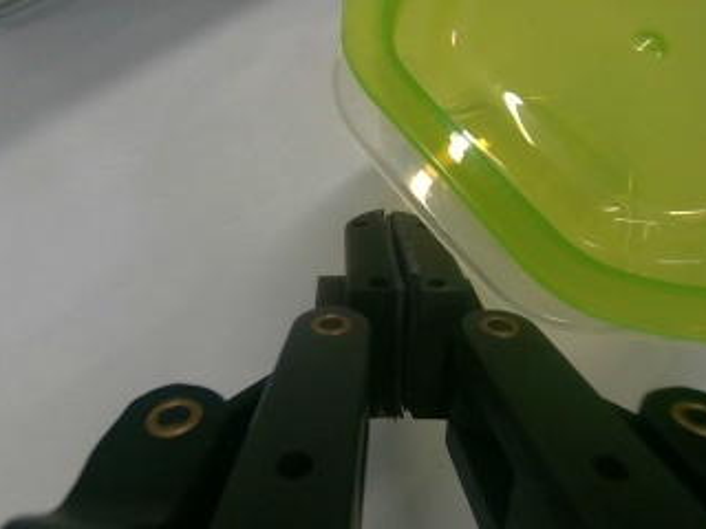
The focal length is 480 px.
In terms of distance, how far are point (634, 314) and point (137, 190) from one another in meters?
0.131

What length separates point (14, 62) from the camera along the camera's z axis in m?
0.140

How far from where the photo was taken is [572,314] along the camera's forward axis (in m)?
0.115

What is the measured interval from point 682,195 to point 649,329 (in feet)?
0.151

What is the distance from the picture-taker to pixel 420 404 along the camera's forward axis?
8.4cm

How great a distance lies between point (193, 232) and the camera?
12.6cm

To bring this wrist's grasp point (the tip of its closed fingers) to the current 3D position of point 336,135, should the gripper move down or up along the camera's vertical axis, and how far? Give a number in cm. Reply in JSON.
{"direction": "up", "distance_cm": 4.4}

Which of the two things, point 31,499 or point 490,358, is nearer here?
point 490,358

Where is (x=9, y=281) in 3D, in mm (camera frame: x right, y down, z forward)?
(-84, 4, 116)

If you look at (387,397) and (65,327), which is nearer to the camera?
(387,397)

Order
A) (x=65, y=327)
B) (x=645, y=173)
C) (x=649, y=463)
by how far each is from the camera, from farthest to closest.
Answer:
(x=645, y=173), (x=65, y=327), (x=649, y=463)

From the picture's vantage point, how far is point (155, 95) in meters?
0.140

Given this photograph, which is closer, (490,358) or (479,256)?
(490,358)

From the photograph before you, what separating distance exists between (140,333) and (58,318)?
0.79 inches

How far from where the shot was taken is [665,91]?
151mm

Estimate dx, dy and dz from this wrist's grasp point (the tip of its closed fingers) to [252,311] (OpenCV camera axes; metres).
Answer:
(-0.036, 0.005, 0.007)

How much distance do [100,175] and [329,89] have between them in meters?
0.070

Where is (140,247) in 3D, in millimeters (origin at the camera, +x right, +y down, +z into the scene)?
(-55, -4, 123)

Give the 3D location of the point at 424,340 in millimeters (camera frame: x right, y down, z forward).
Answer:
(12, 13, 83)

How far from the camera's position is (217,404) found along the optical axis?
0.062 meters

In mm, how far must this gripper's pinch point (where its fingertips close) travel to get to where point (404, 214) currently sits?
20

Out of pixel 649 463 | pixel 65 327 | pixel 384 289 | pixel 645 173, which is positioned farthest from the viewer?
pixel 645 173

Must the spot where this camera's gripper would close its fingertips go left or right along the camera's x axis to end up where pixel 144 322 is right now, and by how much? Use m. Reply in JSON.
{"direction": "left", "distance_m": 0.061}

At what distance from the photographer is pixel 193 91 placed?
142 millimetres

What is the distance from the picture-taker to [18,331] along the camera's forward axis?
0.368 ft

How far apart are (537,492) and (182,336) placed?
0.088 metres

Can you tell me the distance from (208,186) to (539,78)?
0.346ft
